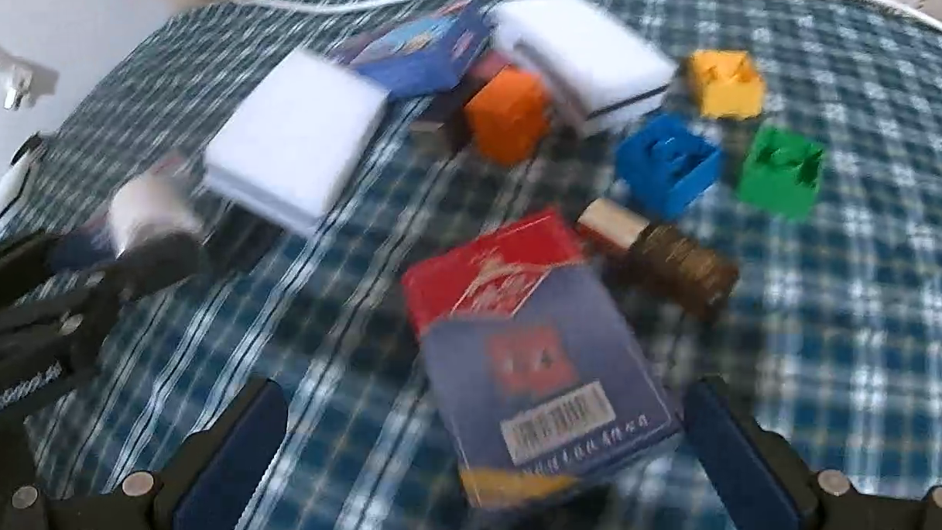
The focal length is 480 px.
**Question:** A point further along the ray from the white rectangular foam block located at [603, 76] past the white sponge block located at [285, 156] lies on which side of the white sponge block located at [285, 156], left or right?
**Answer:** Left.

**Question:** Which way, left or right, should the view swing so the shot moves off the brown bottle located at [668, 261] and onto the white sponge block located at [285, 156]?
**Answer:** Left.

